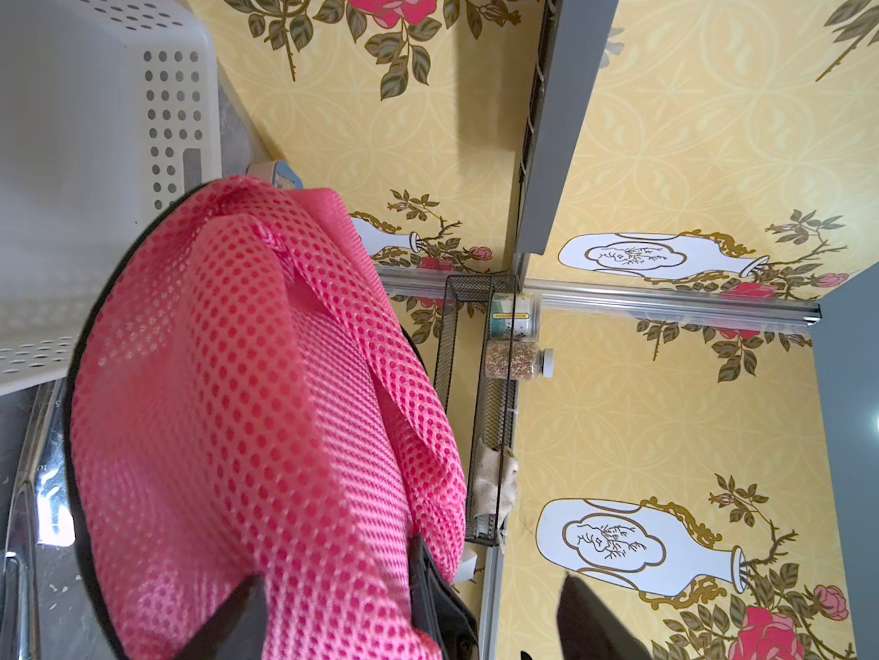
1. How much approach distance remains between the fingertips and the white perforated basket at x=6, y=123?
11 inches
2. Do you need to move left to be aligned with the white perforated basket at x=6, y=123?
Yes
